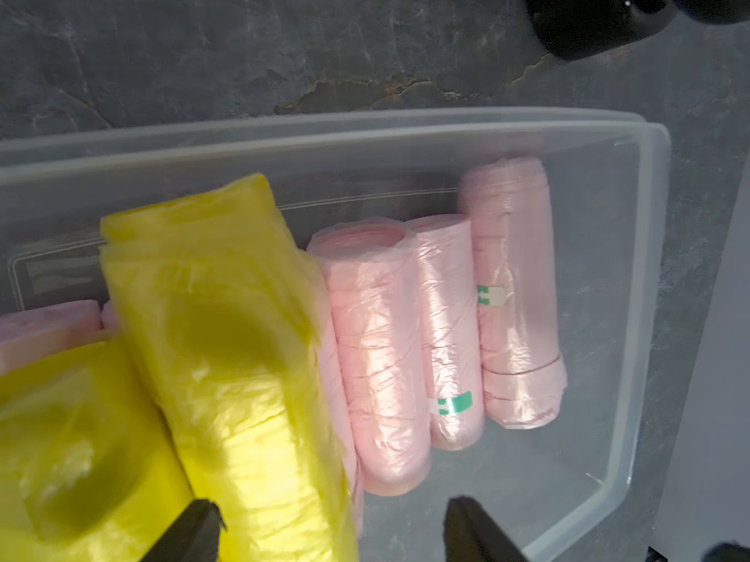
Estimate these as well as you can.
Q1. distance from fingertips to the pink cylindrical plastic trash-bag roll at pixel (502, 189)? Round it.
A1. ~18 cm

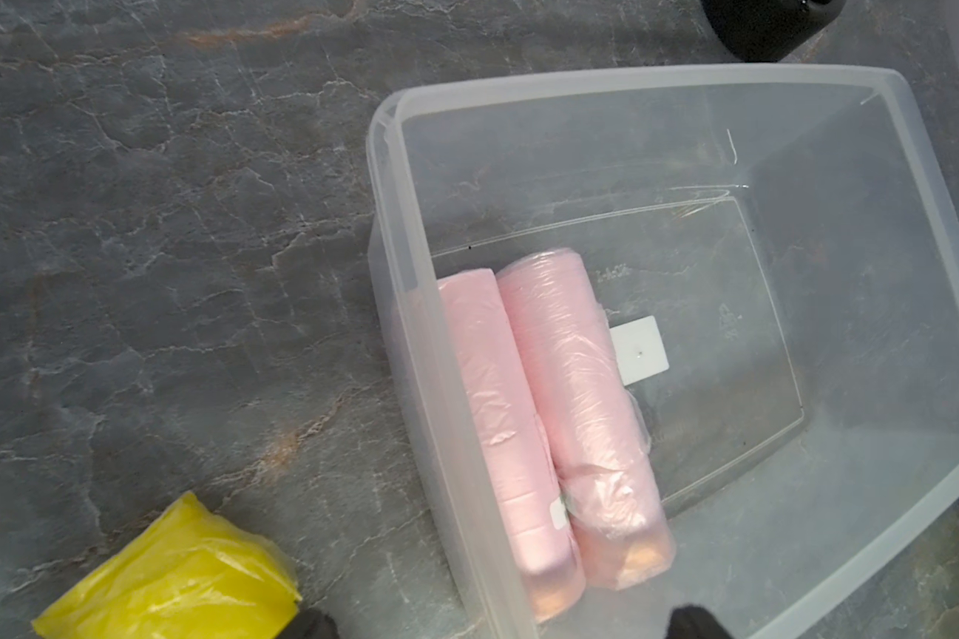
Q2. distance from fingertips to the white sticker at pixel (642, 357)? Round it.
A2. ~21 cm

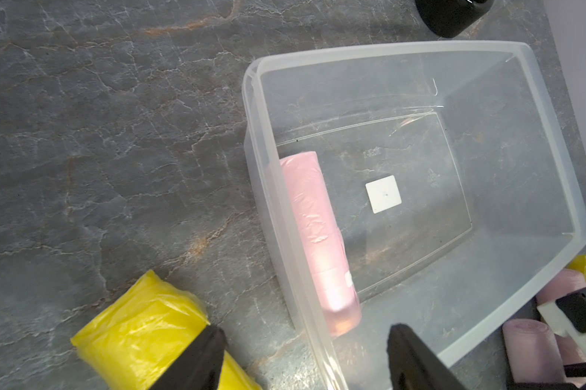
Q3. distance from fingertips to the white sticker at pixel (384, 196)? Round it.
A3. ~20 cm

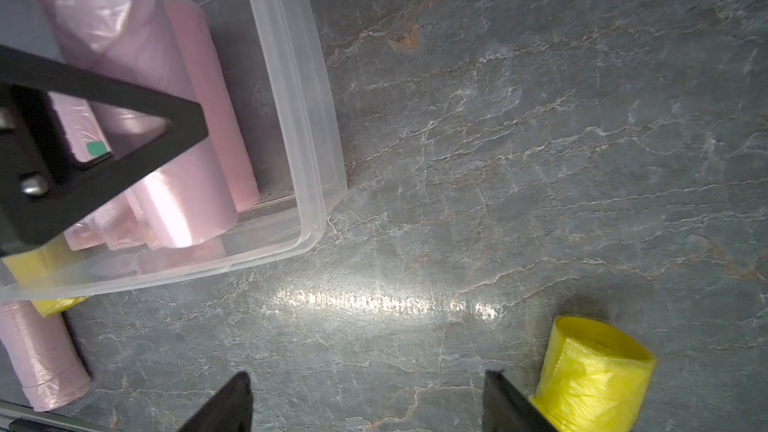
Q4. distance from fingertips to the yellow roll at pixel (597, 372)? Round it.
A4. ~16 cm

